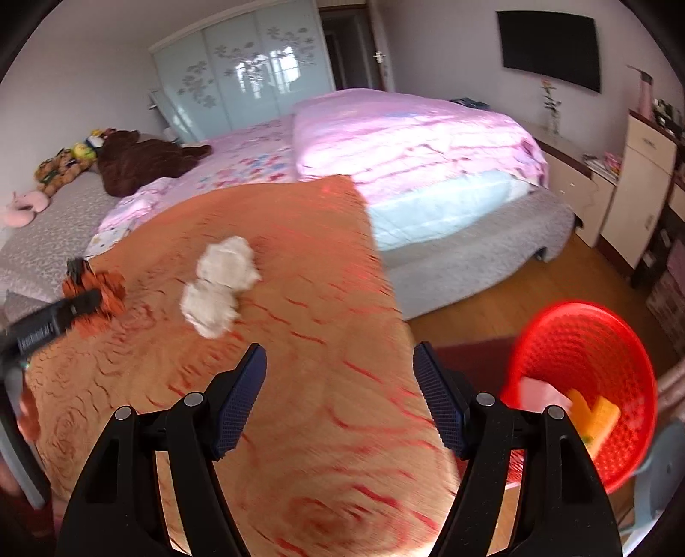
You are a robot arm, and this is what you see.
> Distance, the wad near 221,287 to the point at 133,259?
0.268m or so.
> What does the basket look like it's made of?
It looks like it's made of red plastic.
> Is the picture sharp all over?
No, it looks somewhat soft and smeared in places, especially toward the edges.
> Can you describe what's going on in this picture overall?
A black gripper is held over an orange, swirl-patterned surface with a couple of crumpled whitish items on it, while another gripper at the left holds something orange-brown. Behind it is a bedroom with a bed covered in pink bedding, stuffed toys, a wardrobe with pale sliding doors and a wall-mounted TV. A red basket with a few items inside sits at the right.
